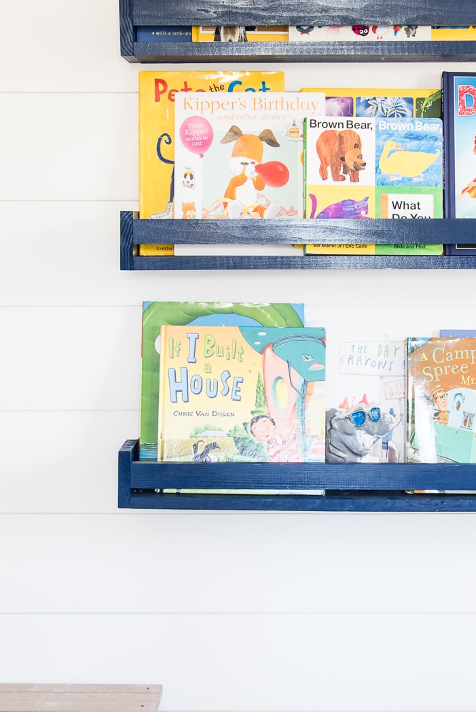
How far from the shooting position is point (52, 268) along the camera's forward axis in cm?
155

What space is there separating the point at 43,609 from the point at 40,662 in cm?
9

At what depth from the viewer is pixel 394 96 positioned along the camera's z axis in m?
1.44

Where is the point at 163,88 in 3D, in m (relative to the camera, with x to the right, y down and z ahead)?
(-0.11, -0.42, 1.46)

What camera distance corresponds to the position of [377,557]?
1.53 meters

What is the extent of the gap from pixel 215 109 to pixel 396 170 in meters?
0.29

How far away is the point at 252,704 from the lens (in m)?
1.56

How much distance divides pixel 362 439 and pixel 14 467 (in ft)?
1.93

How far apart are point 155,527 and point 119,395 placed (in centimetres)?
23

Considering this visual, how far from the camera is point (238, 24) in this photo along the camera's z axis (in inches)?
54.0

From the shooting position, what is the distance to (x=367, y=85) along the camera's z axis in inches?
58.0

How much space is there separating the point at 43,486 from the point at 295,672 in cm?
53

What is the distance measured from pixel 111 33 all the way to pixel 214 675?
3.53 ft

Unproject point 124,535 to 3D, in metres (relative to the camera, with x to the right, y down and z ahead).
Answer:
(-0.19, 0.30, 1.57)

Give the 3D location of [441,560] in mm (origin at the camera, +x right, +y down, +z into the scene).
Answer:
(346, 347, 1525)

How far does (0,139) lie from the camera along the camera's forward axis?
1536mm

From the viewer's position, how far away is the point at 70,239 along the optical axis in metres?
1.54

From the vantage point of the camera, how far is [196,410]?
143 cm
